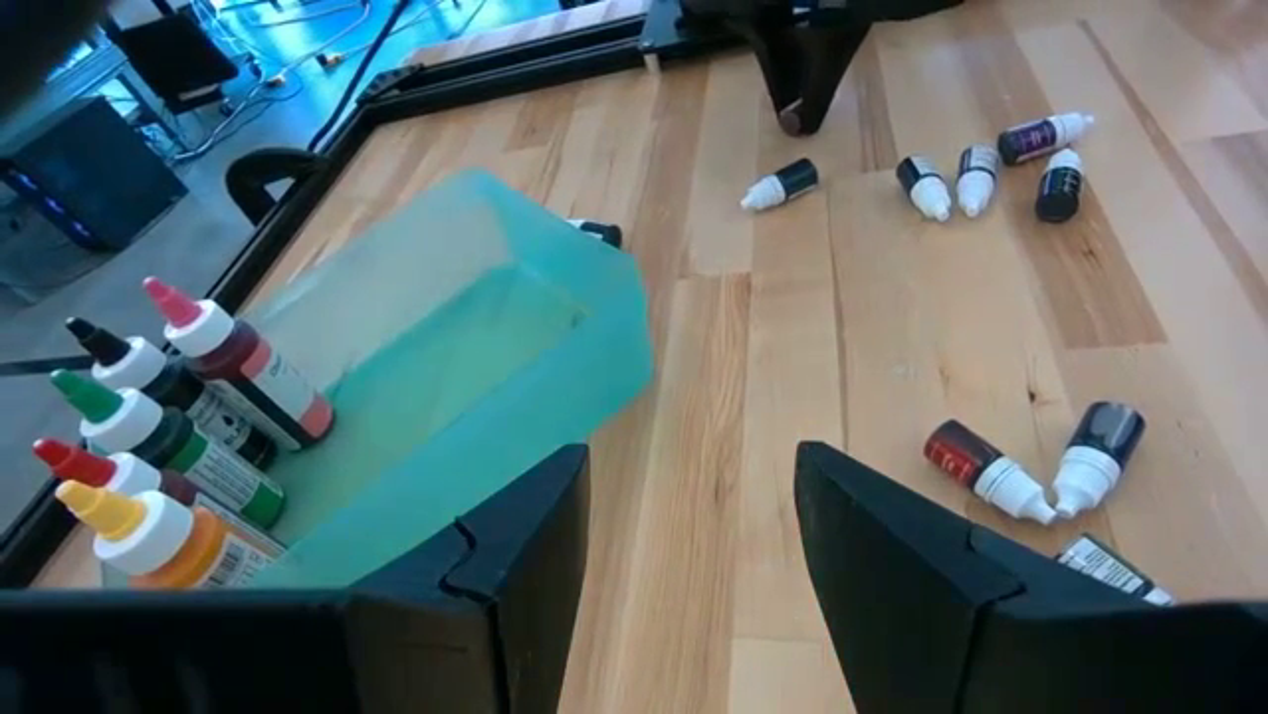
Would tapping the yellow cap at <111, 512> from the left move it closer to the middle of the image?
Yes

Which direction, left or right, should a viewer glance to move from the red-labelled bottle at <240, 365> over to the small dark bottle at <1098, 453> in this picture?
Right

Moving sideways at a steady speed, the orange bottle at <165, 542> would exit the picture slowest by heading which way, left or right?
Right

For someone opposite the camera, to bring the small dark bottle at <1098, 453> closer to the red-labelled bottle at <240, 365>, should I say move it to your right or left?
Right

Scanned at equal distance, which of the small dark bottle at <1098, 453> or the red-labelled bottle at <240, 365> would fill more pixels of a time-of-flight sensor's image?
The red-labelled bottle

Would it be wrong to say the yellow cap at <111, 512> is in the right half of the picture?
Yes

